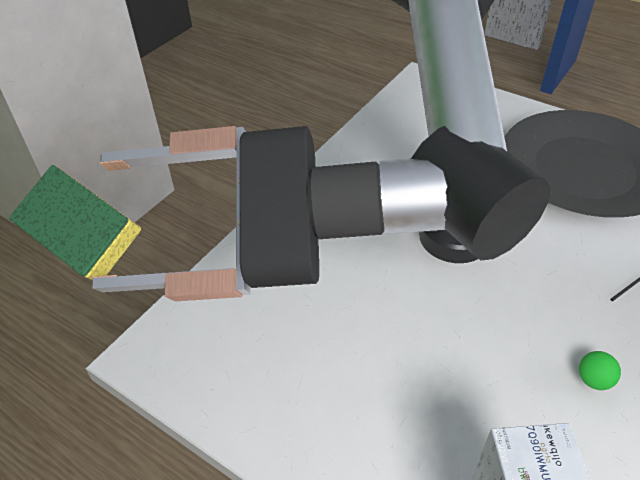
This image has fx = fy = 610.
Checking: how far is the plate located at (582, 160) from my camera right now?
a. 18.1 inches b. 77.2 inches c. 37.4 inches d. 8.8 inches
=> c. 37.4 inches
Tell me the distance from the viewpoint to the sponge located at (74, 224).
a. 39.3 inches b. 19.3 inches
=> b. 19.3 inches
What is the range offset of the spot at (41, 410) behind the spot at (291, 273)?
a. 71.1 inches b. 40.2 inches c. 125.9 inches d. 222.9 inches
=> b. 40.2 inches
Tell me the distance from the viewpoint to the ball located at (599, 370).
a. 111.7 inches b. 25.8 inches c. 12.4 inches d. 53.7 inches
=> b. 25.8 inches
